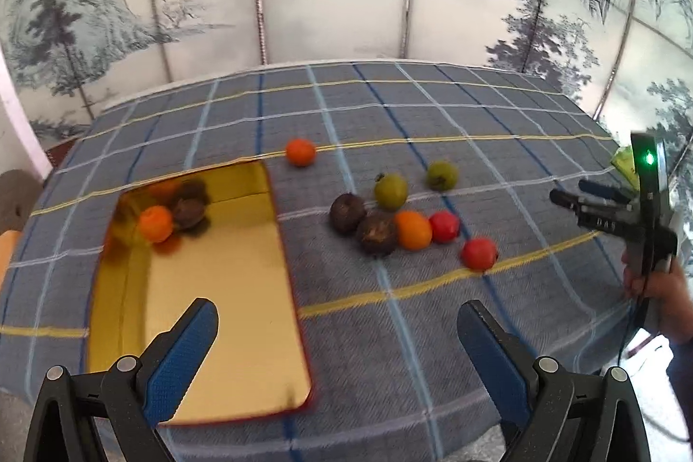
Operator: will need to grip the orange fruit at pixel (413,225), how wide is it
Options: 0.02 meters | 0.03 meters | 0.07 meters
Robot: 0.03 meters
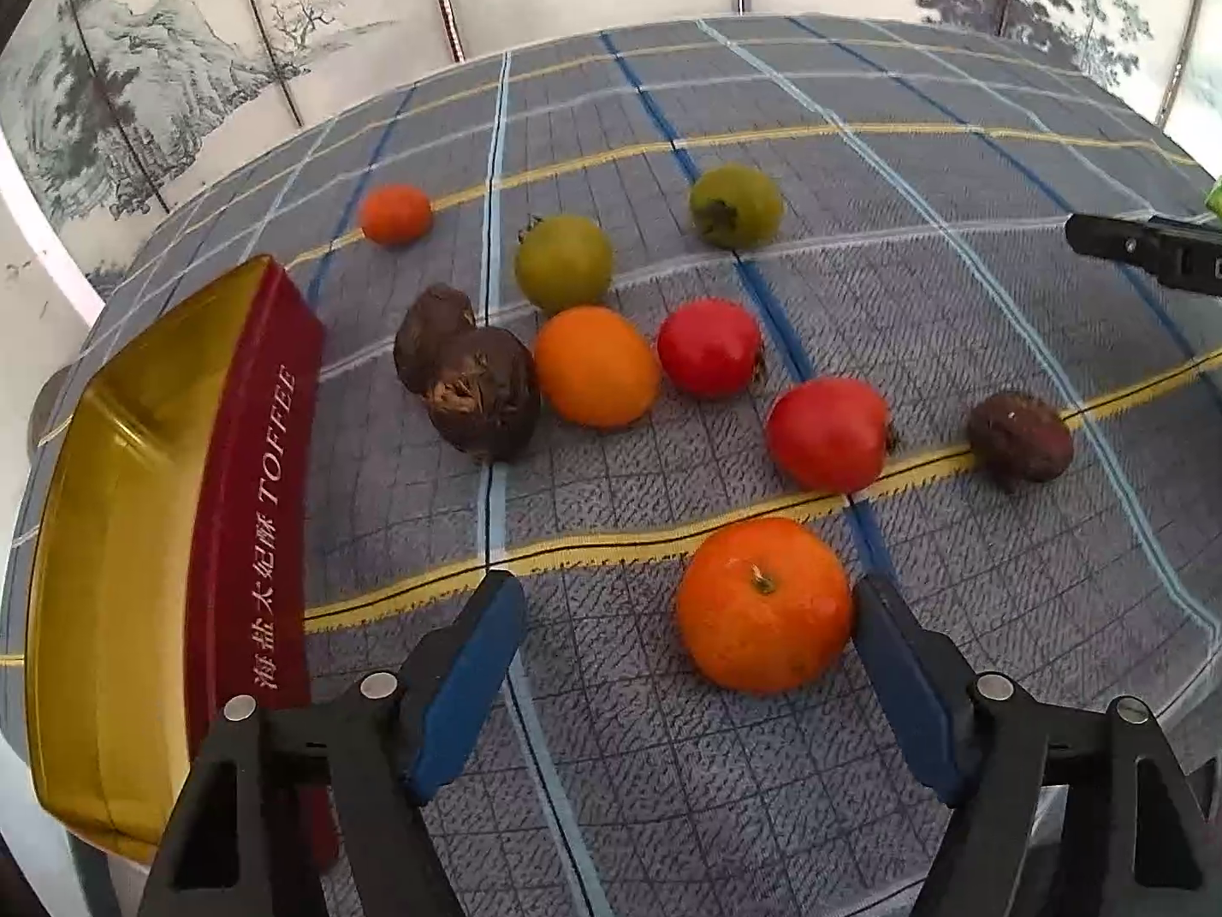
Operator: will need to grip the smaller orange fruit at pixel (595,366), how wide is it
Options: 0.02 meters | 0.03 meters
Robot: 0.03 meters
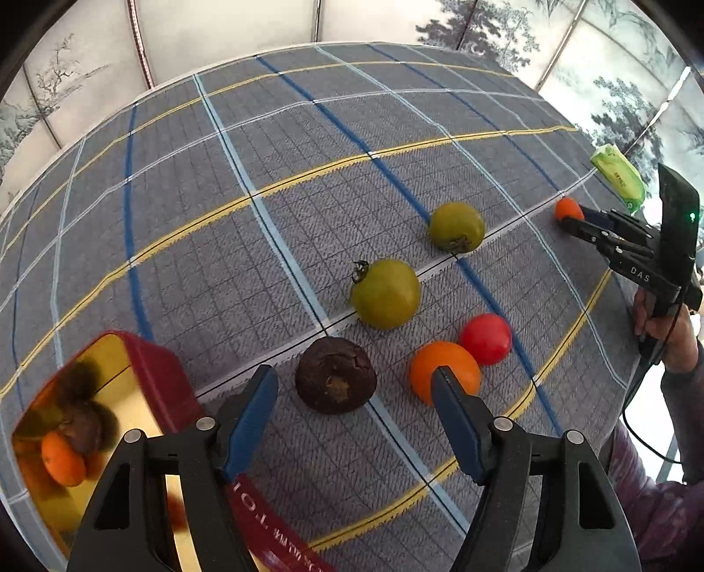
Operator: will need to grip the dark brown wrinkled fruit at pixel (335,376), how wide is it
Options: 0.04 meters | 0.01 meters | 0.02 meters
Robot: 0.04 meters
